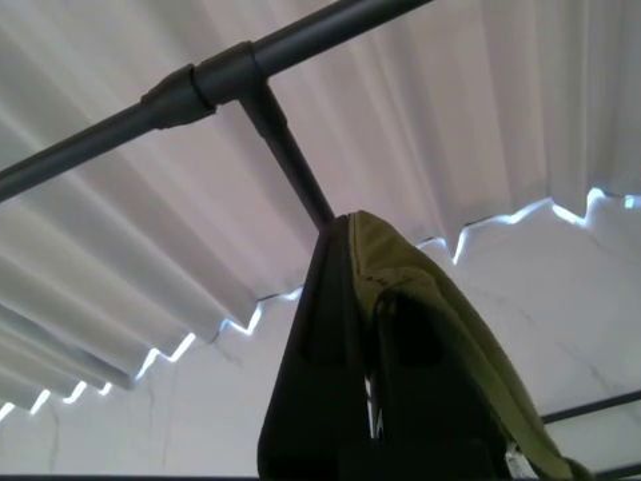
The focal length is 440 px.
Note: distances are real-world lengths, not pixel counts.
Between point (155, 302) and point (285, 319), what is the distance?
442mm

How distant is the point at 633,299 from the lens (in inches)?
45.24

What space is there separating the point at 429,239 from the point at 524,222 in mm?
310

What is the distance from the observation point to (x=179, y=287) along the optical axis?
144.3cm

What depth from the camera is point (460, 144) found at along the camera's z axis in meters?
1.233

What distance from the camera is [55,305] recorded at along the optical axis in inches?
54.97

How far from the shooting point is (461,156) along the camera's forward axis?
126.6 centimetres

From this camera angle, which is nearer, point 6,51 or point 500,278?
point 6,51

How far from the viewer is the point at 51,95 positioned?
933mm

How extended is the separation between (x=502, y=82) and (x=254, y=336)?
1.135m

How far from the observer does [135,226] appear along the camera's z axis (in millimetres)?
1188

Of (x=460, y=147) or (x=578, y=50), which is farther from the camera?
(x=460, y=147)

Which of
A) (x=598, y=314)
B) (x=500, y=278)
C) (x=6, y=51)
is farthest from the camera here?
(x=500, y=278)

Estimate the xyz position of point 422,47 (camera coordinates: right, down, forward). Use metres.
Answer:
(0.240, -0.454, 1.013)

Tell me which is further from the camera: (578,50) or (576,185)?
(576,185)

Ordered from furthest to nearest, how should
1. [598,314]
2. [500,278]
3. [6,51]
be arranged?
[500,278] → [598,314] → [6,51]

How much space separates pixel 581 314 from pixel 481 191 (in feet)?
1.492

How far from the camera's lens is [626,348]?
42.73 inches

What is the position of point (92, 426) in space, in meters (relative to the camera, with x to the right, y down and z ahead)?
(-0.848, 0.695, 1.586)

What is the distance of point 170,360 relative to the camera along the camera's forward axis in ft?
5.420

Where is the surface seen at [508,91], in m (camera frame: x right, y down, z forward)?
(0.487, -0.387, 1.120)

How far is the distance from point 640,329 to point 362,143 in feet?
2.824

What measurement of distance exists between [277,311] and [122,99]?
911 mm
